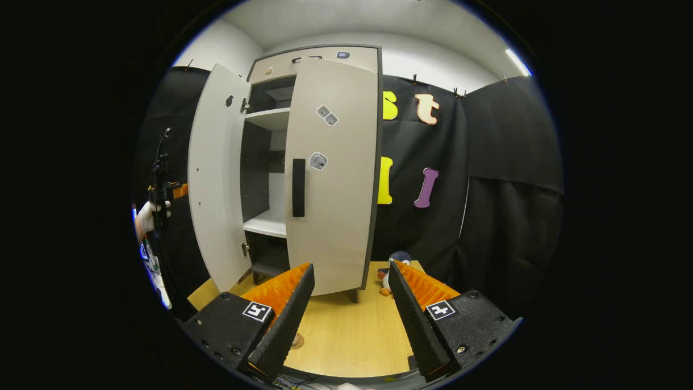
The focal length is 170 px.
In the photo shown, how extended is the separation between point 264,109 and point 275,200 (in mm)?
531

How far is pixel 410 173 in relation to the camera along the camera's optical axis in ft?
3.318

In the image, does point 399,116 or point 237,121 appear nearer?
point 237,121

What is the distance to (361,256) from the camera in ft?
1.688

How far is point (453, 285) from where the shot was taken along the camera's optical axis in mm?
973

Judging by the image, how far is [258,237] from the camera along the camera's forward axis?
2.265 ft

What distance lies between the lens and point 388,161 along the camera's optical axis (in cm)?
99.6

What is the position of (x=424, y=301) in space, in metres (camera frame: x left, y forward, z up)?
(-0.048, 0.076, -0.073)

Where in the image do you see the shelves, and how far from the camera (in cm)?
(270,119), 53.6 cm

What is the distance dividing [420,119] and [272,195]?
3.386 ft

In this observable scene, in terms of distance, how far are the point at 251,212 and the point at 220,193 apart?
0.720 ft

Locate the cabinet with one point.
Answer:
(318,53)

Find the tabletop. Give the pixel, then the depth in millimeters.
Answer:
(347, 330), 406 millimeters

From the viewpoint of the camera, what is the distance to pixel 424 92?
889mm

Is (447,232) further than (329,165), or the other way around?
(447,232)

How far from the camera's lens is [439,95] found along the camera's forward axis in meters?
0.887

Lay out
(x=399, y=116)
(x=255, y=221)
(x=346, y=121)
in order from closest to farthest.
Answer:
(x=346, y=121)
(x=255, y=221)
(x=399, y=116)

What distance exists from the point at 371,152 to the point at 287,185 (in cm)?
24.9

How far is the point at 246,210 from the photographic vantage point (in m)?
0.626

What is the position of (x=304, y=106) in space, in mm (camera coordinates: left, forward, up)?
(115, 402, 282)
